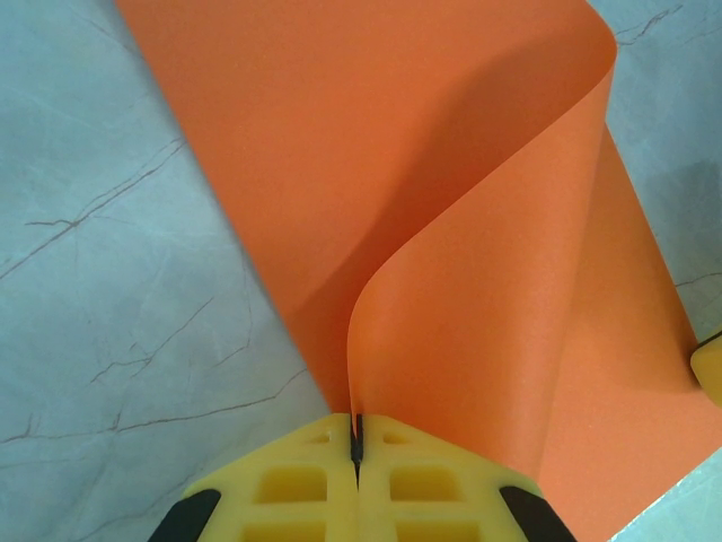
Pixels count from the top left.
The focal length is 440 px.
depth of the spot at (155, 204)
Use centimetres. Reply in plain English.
Along the camera's viewing axis, the spot at (155, 204) is 8.6 cm out.
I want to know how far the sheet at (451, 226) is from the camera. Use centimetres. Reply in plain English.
The sheet at (451, 226) appears at a camera distance of 9.5 cm.
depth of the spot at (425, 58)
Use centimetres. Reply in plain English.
Measured from the camera, the spot at (425, 58) is 9.9 cm away.
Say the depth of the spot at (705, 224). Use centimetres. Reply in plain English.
The range from the camera to the spot at (705, 224) is 12.0 cm.
